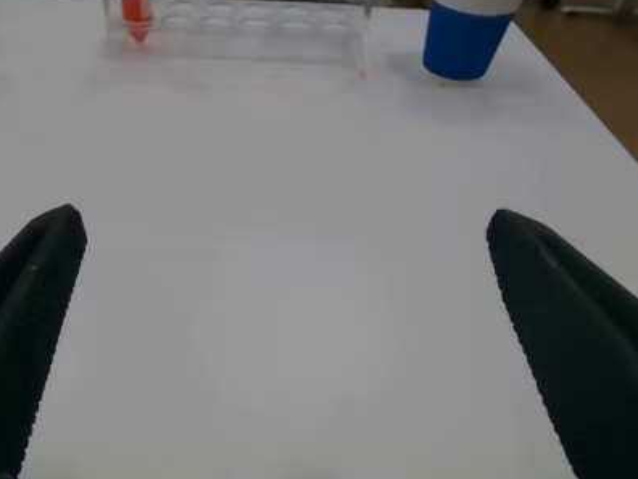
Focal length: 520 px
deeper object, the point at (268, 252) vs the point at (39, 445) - the point at (268, 252)
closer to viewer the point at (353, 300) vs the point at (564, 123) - the point at (353, 300)
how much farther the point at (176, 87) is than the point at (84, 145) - 7.8 centimetres
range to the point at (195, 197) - 34.5 centimetres
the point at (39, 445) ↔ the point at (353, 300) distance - 17.3 centimetres
